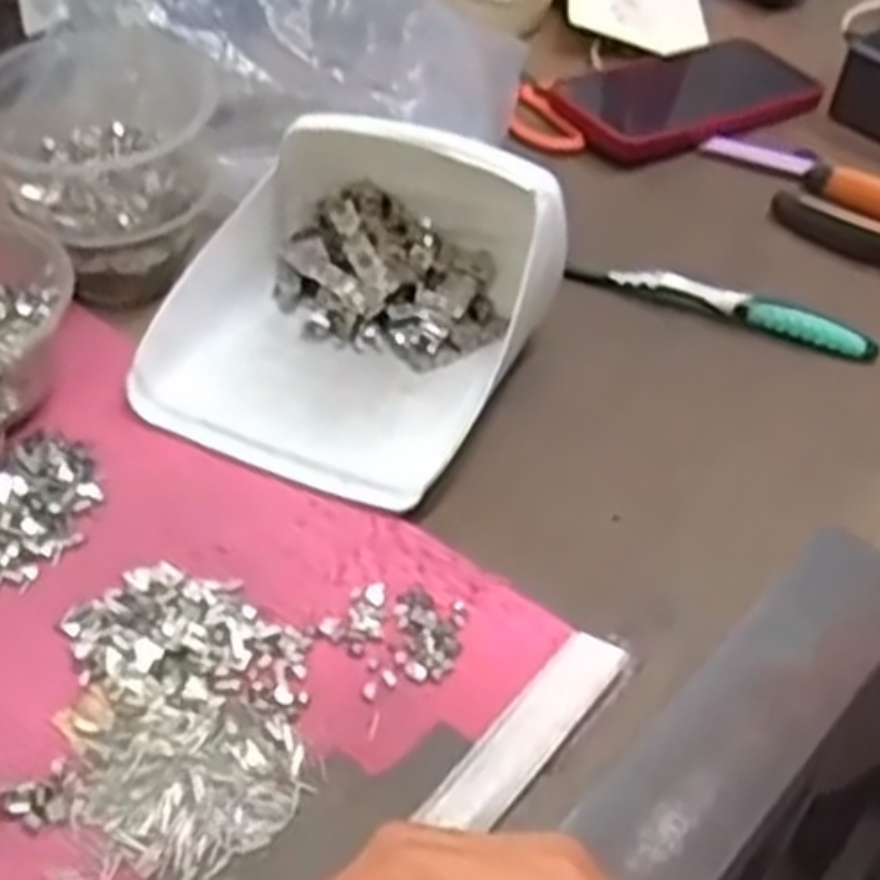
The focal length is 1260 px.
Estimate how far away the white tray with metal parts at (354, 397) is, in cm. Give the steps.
Opposite edges: (477, 139), (262, 470)
Actual size ≈ 17.7 cm
Size in the image = √((477 − 262)² + (470 − 139)²) = 395 px
Depth = focal length × actual size / size in the image = 1260 × 17.7 / 395 = 56.5 cm
